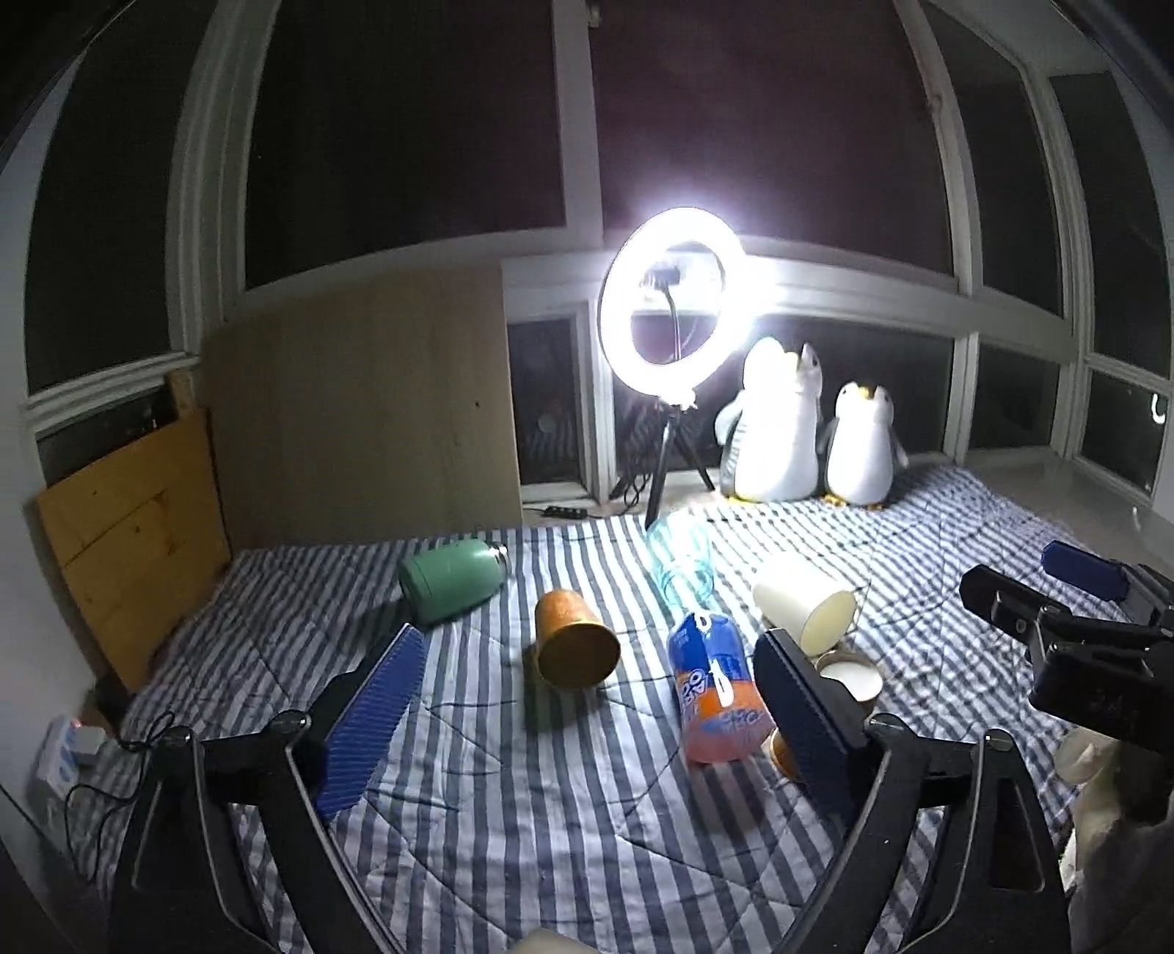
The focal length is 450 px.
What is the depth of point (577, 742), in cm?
32.9
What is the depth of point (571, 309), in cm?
67.8
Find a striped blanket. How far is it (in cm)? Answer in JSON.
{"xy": [519, 806], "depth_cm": 27.1}
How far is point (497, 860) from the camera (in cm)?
22.7
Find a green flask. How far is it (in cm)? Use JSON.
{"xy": [446, 581], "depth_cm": 47.3}
